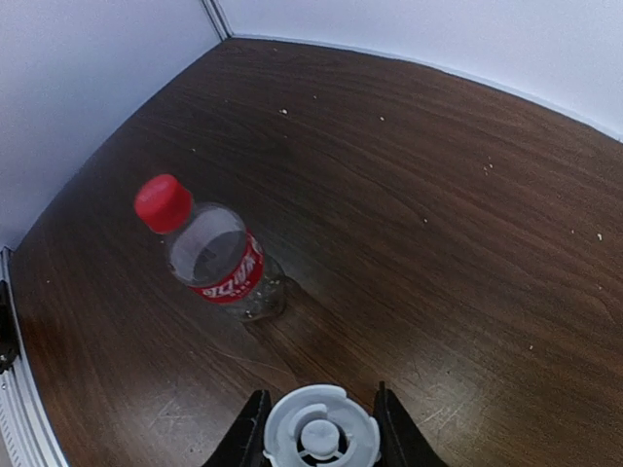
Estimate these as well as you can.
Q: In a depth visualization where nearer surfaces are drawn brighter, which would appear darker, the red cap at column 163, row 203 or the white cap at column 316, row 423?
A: the red cap
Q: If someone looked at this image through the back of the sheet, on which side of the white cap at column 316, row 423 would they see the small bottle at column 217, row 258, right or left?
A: right
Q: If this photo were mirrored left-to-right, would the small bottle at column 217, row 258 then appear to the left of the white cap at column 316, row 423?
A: no
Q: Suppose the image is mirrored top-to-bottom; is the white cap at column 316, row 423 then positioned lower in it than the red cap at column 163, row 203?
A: no
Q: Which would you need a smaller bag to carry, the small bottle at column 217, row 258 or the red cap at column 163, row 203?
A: the red cap
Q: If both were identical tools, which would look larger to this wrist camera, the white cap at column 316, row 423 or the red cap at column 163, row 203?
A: the white cap
